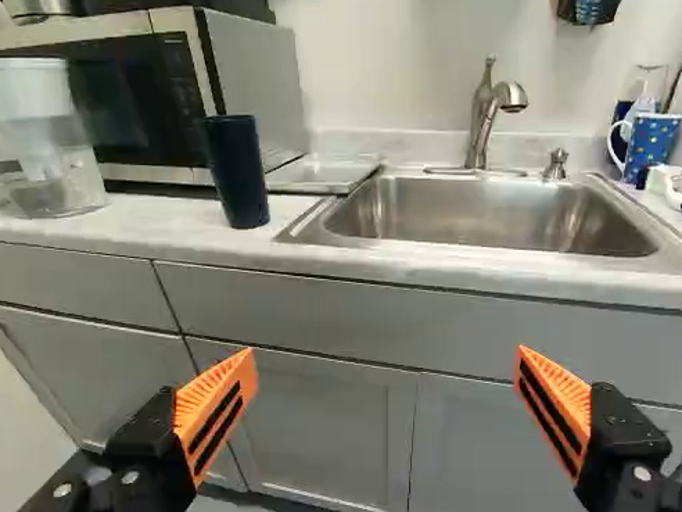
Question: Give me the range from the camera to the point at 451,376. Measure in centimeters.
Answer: 50.2 cm

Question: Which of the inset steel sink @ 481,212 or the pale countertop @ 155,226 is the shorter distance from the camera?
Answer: The pale countertop

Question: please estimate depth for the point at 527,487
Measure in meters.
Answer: 0.574 m

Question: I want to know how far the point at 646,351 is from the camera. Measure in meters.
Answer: 0.382 m

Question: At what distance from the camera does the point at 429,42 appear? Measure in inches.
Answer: 33.7 in

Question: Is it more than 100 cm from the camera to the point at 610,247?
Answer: No

